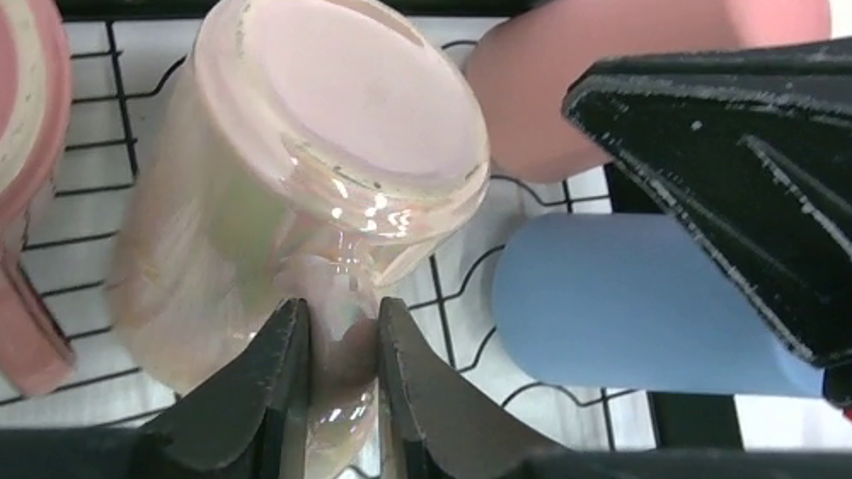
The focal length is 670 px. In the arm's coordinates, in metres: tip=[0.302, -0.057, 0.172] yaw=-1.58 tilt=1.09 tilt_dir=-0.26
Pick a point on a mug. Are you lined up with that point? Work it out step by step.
Mug: pixel (322, 145)
Going straight down, the gripper lands at: (342, 316)
Gap right in the picture ≈ -0.007 m
Gap up in the picture ≈ 0.037 m
Picture right, in the arm's axes = (cos(yaw), sin(yaw)) = (cos(-1.58), sin(-1.58)) = (-0.009, -1.000)
Picture up, in the arm's axes = (-sin(yaw), cos(yaw)) = (1.000, -0.009)
Move = gap right × picture right + gap up × picture up = -0.007 × (-0.009, -1.000) + 0.037 × (1.000, -0.009) = (0.037, 0.007) m
Target = tip + move = (0.302, -0.057) + (0.037, 0.007) = (0.339, -0.050) m
Length of the move = √(0.037² + 0.007²) = 0.038 m
Lined up (within 0.02 m)? 0.038 ≥ 0.02, so no
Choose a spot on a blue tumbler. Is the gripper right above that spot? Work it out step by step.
Blue tumbler: pixel (604, 299)
Going straight down, the gripper lands at: (342, 316)
Gap right in the picture ≈ 0.146 m
Gap up in the picture ≈ 0.011 m
Picture right, in the arm's axes = (cos(yaw), sin(yaw)) = (cos(-1.58), sin(-1.58)) = (-0.009, -1.000)
Picture up, in the arm's axes = (-sin(yaw), cos(yaw)) = (1.000, -0.009)
Move = gap right × picture right + gap up × picture up = 0.146 × (-0.009, -1.000) + 0.011 × (1.000, -0.009) = (0.010, -0.146) m
Target = tip + move = (0.302, -0.057) + (0.010, -0.146) = (0.312, -0.203) m
Length of the move = √(0.010² + (-0.146)²) = 0.146 m
Lined up (within 0.02 m)? 0.146 ≥ 0.02, so no
